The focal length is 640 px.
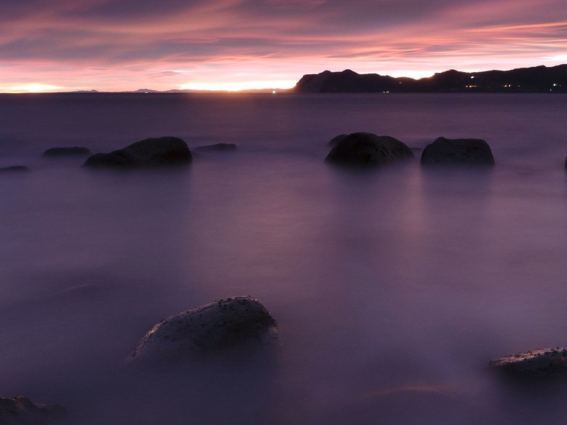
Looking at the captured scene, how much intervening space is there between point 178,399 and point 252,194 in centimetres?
887

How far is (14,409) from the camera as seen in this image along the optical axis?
3584 millimetres

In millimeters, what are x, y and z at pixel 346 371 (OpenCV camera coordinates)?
(437, 1050, 4174)

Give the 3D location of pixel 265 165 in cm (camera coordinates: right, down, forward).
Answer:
(-35, -125, 1758)

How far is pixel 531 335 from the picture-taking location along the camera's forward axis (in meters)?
4.46

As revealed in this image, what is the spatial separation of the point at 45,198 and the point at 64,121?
33.7 meters

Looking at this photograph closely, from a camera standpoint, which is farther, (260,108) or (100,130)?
(260,108)

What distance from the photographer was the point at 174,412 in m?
3.71

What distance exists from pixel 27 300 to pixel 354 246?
3562 mm

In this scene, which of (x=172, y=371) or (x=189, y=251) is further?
(x=189, y=251)

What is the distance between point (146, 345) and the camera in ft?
14.4

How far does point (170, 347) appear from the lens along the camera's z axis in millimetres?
4274

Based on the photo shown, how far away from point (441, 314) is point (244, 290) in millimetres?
2011

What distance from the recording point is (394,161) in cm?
1528

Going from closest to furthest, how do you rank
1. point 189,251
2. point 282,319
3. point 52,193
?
point 282,319 → point 189,251 → point 52,193

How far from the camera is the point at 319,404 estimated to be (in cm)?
369

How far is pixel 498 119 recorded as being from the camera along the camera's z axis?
42.6m

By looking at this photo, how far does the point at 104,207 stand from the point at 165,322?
6.93 metres

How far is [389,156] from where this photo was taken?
1526 cm

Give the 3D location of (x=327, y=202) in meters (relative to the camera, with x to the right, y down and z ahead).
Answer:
(0.84, -0.16, 11.24)

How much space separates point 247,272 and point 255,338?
8.30ft

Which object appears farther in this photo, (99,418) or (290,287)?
(290,287)

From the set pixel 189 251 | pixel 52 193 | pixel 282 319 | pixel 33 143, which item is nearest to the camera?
pixel 282 319
